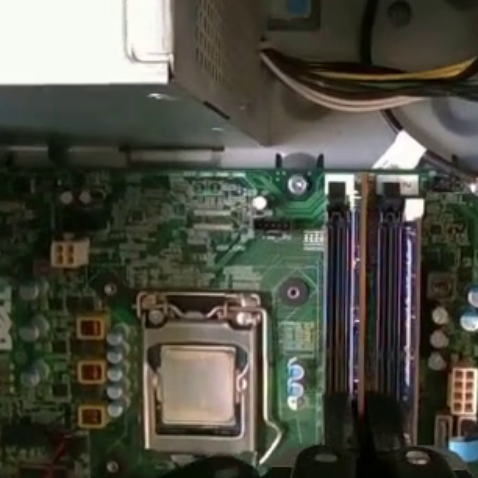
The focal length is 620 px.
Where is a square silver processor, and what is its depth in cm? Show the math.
Location: (196, 388)
Opposite edges: (198, 346), (198, 425)
Size in the image = 425 - 346 = 79 px
Actual size ~ 3.3 cm
Distance = focal length * actual size / size in the image = 620 * 3.3 / 79 = 25.9 cm
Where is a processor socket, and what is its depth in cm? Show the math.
Location: (203, 338)
Opposite edges: (144, 373), (263, 373)
Size in the image = 263 - 144 = 119 px
Actual size ~ 4.8 cm
Distance = focal length * actual size / size in the image = 620 * 4.8 / 119 = 25.0 cm
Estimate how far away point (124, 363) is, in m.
0.25
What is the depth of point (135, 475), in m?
0.26
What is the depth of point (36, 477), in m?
0.26
